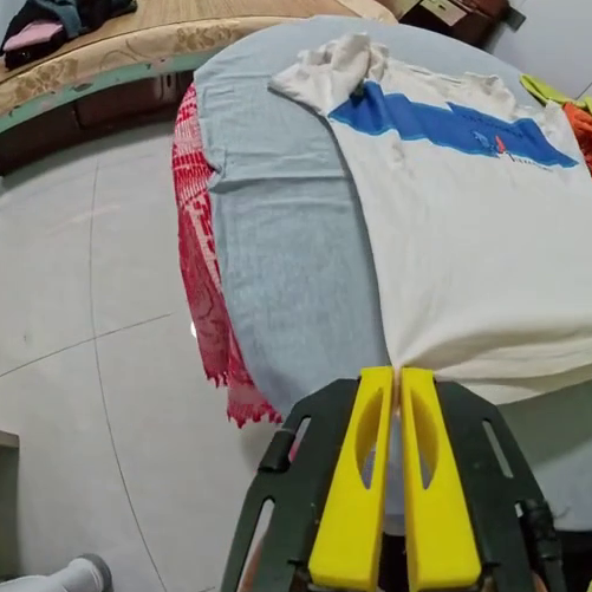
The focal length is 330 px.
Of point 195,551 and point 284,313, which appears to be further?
point 195,551

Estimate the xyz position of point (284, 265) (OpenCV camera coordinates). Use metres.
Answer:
(-0.011, -0.029, 0.319)

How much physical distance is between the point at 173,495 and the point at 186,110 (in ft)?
3.170

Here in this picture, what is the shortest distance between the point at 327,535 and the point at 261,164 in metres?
0.385

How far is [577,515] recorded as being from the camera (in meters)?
0.207

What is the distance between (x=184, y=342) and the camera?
3.654 feet

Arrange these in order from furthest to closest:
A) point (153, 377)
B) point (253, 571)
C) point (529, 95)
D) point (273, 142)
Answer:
point (153, 377) → point (529, 95) → point (273, 142) → point (253, 571)

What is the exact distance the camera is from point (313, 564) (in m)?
0.053

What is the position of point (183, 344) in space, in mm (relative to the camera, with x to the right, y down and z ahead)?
(-379, 146, 1109)

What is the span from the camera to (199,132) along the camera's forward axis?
1.345ft

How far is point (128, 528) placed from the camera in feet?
2.678

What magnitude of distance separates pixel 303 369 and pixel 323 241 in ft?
0.440

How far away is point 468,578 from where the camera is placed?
0.042 metres

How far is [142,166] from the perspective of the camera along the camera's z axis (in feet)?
4.842

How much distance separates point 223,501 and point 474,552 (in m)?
1.039

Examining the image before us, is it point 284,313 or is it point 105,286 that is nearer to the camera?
point 284,313

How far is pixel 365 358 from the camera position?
0.278 meters

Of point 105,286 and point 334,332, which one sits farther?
point 105,286

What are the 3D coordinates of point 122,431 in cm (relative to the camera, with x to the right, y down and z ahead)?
(-57.2, 38.4, 95.5)

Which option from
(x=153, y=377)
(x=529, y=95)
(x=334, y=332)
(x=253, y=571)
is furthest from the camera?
(x=153, y=377)

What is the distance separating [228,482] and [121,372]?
0.501m

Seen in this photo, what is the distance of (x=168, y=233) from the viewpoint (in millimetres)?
1309

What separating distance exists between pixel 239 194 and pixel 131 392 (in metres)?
0.904
